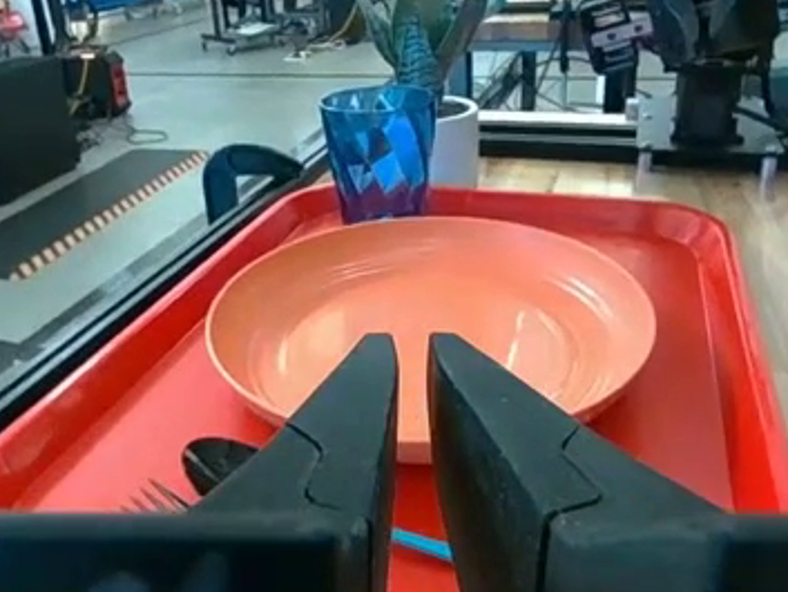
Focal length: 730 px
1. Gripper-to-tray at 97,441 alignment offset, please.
0.145 m left, 0.170 m down
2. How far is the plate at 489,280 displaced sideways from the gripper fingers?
0.080 m right
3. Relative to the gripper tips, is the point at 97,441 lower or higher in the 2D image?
lower
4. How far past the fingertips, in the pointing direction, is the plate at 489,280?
about 0.354 m
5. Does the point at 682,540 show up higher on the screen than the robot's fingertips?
no
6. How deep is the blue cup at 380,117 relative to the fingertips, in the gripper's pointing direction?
about 0.418 m
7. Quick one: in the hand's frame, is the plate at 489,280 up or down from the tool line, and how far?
0.134 m down
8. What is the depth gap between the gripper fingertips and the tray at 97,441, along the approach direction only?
about 0.221 m
